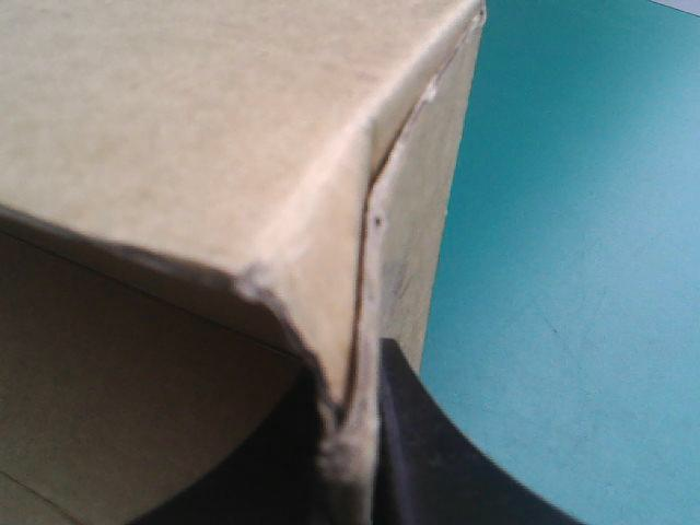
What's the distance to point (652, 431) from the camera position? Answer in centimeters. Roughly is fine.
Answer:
23
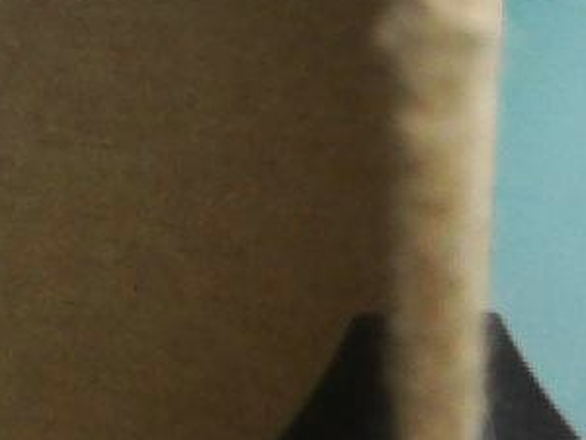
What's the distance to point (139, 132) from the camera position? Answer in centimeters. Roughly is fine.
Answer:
16
